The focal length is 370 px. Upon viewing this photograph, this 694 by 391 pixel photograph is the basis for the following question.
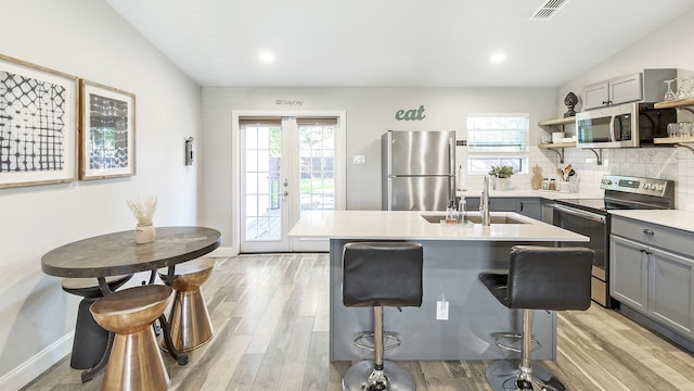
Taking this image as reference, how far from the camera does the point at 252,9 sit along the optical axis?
118 inches

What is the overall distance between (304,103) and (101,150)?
9.18ft

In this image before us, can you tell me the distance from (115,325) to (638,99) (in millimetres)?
4286

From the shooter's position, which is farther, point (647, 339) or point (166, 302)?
point (647, 339)

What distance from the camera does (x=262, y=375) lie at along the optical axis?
7.43ft

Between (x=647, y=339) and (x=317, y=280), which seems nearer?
(x=647, y=339)

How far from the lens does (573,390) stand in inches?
82.7

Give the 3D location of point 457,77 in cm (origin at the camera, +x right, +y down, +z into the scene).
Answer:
(140, -150, 471)

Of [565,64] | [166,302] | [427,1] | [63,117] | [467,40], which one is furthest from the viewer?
[565,64]

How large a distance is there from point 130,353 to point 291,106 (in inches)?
150

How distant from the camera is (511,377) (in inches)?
86.6

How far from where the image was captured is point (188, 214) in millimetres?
4641

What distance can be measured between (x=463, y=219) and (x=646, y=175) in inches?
94.0

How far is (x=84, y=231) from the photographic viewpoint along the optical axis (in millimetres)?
2643

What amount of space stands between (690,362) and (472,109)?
141 inches

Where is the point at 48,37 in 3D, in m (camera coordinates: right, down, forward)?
(-1.86, -0.98, 2.30)

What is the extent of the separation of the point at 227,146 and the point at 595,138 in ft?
14.4

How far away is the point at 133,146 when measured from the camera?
10.8ft

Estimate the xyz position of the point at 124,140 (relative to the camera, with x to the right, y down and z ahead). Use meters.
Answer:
(-1.90, -0.47, 3.14)

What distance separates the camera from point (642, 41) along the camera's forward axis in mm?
3572

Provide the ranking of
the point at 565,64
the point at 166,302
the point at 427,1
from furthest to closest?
the point at 565,64
the point at 427,1
the point at 166,302

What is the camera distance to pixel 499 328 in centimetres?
243

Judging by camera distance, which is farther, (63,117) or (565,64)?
(565,64)
